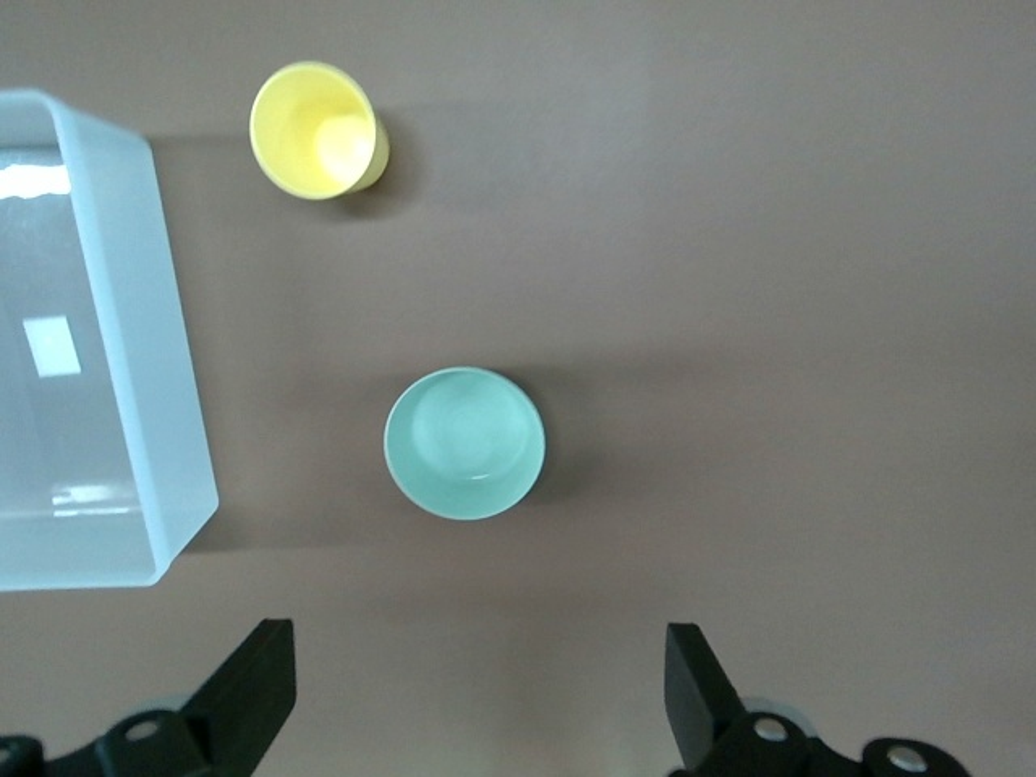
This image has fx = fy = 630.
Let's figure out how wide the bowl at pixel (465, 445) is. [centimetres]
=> Around 13 cm, I'd say.
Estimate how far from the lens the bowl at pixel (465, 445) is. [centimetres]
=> Roughly 52 cm from the viewpoint.
